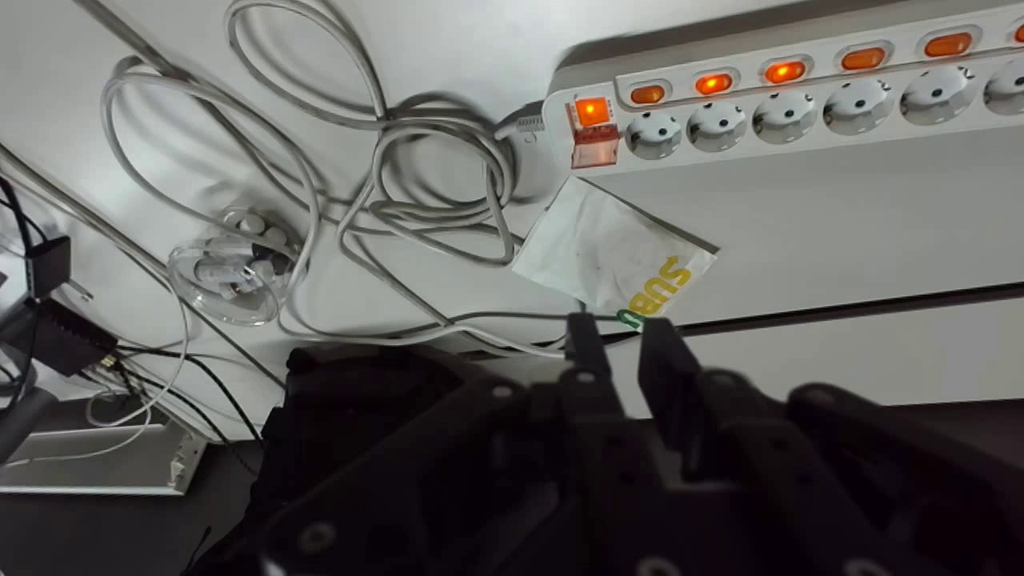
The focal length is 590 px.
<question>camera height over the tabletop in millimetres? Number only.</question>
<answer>408</answer>
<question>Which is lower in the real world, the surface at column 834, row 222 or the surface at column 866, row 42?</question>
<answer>surface at column 834, row 222</answer>
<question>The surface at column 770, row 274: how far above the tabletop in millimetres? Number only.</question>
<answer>0</answer>
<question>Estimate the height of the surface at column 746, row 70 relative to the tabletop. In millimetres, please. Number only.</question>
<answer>36</answer>
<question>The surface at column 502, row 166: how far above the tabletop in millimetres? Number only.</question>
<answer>18</answer>
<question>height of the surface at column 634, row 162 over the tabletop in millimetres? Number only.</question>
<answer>41</answer>
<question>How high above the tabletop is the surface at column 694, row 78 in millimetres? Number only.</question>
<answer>36</answer>
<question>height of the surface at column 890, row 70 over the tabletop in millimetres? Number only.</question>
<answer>38</answer>
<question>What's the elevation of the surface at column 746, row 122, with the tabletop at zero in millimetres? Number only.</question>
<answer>35</answer>
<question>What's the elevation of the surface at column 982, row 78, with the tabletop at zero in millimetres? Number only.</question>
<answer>39</answer>
